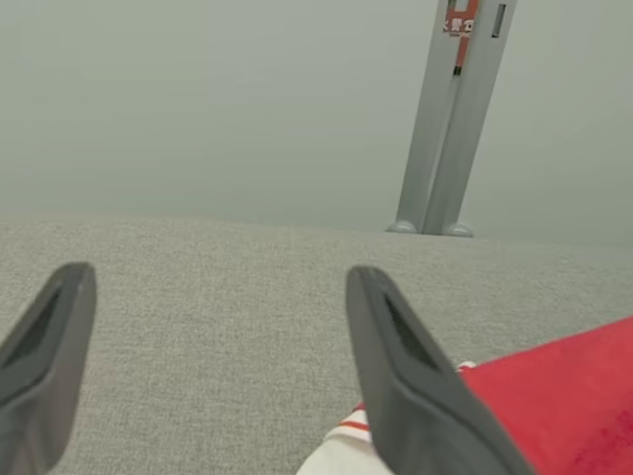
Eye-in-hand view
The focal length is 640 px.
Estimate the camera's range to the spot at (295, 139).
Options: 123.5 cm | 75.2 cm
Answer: 75.2 cm
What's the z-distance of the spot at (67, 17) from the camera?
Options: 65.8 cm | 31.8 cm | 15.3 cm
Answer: 65.8 cm
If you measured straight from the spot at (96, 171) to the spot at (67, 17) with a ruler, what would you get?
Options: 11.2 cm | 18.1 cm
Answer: 18.1 cm
